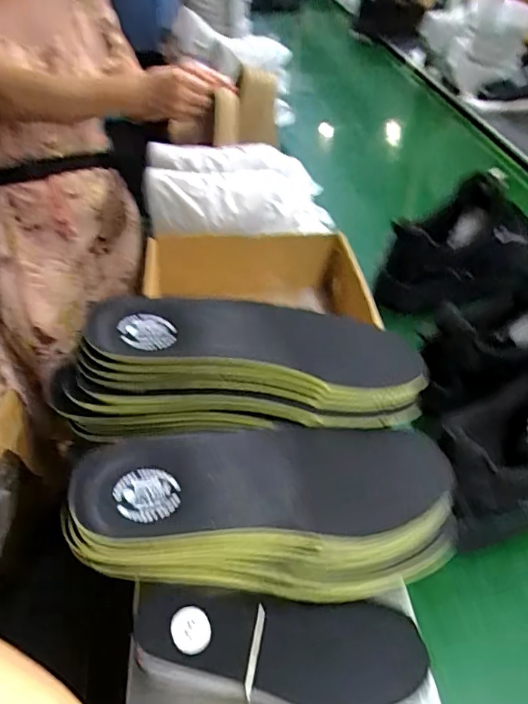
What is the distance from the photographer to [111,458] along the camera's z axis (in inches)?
13.85

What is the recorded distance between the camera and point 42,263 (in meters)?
1.055

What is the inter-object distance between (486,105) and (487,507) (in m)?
1.276

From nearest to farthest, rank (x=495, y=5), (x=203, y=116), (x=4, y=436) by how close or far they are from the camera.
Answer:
(x=203, y=116) < (x=4, y=436) < (x=495, y=5)

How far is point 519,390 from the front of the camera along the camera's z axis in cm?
49.1

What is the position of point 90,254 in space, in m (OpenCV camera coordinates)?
(-0.354, -0.200, 1.040)

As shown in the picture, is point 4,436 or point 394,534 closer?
point 394,534

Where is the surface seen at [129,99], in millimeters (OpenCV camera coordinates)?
(-237, -445, 896)

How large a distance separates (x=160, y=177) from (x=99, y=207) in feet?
1.305

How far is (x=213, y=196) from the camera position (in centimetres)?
70.6

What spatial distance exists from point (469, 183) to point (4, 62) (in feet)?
2.413

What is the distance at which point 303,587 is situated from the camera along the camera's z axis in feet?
1.253

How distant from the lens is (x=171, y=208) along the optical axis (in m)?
0.696

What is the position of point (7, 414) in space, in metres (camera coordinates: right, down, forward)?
(-0.475, 0.115, 0.940)

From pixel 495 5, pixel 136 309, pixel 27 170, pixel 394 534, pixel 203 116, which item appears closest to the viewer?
pixel 394 534

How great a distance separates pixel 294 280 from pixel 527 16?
116.9cm

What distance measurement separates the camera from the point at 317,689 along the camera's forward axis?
1.136 feet

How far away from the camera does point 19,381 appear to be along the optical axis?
1.096 m

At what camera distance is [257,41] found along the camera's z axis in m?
1.080

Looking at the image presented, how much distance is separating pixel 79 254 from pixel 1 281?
0.528 feet

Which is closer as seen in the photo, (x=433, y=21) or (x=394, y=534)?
(x=394, y=534)

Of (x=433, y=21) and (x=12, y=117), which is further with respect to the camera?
(x=433, y=21)

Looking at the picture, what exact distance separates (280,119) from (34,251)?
60.3 cm
